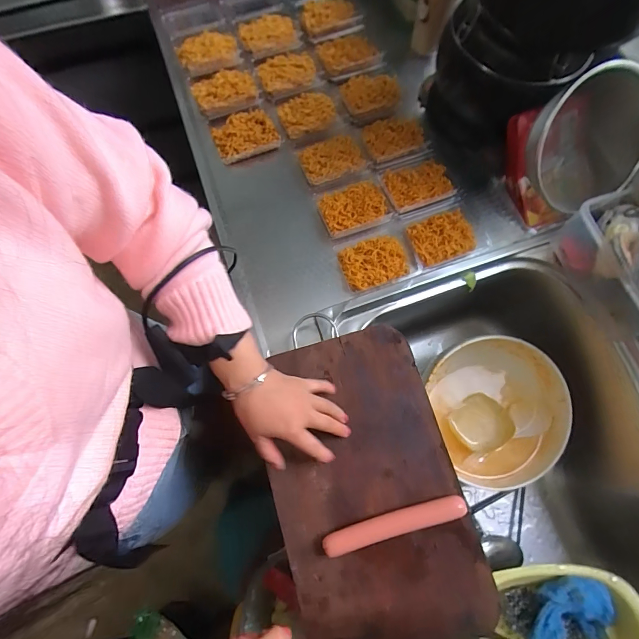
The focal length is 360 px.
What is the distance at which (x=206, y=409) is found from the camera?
1.145 m

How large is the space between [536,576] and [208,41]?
0.981 metres

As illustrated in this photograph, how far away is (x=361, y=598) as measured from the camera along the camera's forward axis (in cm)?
40.2

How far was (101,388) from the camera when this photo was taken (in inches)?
9.75

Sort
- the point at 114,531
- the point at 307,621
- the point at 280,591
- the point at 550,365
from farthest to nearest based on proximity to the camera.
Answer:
the point at 550,365, the point at 280,591, the point at 307,621, the point at 114,531

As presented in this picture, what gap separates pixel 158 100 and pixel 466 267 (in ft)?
2.557

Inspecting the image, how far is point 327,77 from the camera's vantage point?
62.1 cm

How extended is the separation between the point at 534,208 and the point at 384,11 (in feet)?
1.527

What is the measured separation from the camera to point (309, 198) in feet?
1.849

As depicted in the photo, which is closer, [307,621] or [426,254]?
[307,621]

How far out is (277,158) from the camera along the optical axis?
1.948 feet

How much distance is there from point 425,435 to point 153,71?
2.889 feet

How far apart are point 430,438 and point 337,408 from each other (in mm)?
122

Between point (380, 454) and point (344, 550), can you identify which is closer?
point (344, 550)

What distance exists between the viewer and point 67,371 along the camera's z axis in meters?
0.212

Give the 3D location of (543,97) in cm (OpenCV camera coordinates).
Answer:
(30.4, -30.1, 49.1)

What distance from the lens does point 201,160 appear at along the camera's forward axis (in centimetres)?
60.0

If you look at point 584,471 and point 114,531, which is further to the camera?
point 584,471

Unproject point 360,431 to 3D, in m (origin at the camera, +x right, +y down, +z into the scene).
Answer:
(0.051, 0.139, 0.447)

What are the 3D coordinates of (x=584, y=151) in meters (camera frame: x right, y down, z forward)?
(0.416, -0.264, 0.569)

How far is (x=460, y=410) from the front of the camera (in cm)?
62.4

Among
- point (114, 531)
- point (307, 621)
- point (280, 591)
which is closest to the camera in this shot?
point (114, 531)

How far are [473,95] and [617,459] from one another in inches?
23.80
